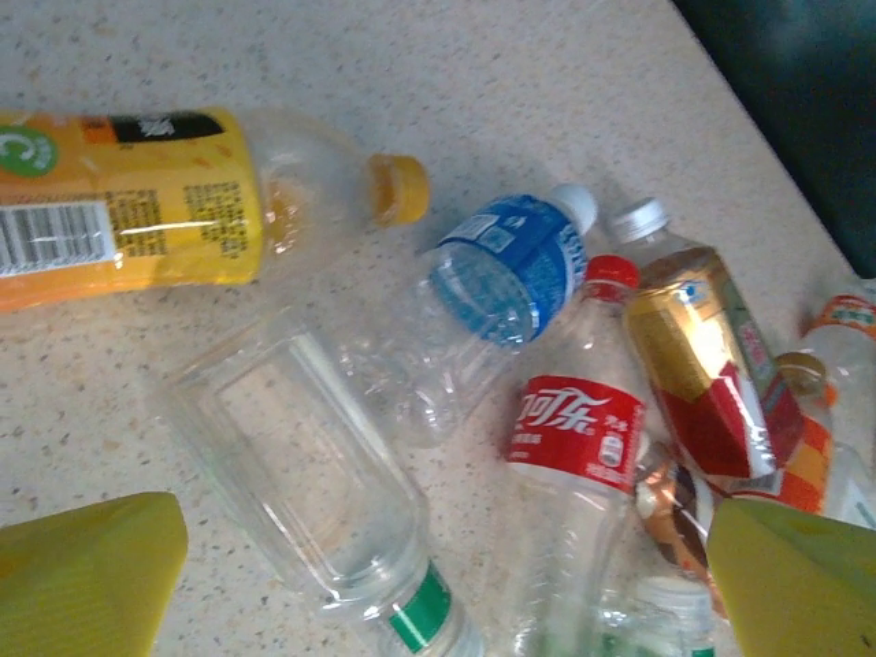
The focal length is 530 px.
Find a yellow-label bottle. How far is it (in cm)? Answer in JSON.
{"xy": [137, 205], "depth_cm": 15.4}
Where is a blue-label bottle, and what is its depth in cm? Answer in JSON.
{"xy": [505, 267], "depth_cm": 22.5}
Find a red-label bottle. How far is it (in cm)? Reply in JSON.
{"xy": [575, 431], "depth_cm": 24.7}
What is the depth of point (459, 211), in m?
0.29
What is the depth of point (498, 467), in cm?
28.5
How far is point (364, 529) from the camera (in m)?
0.18
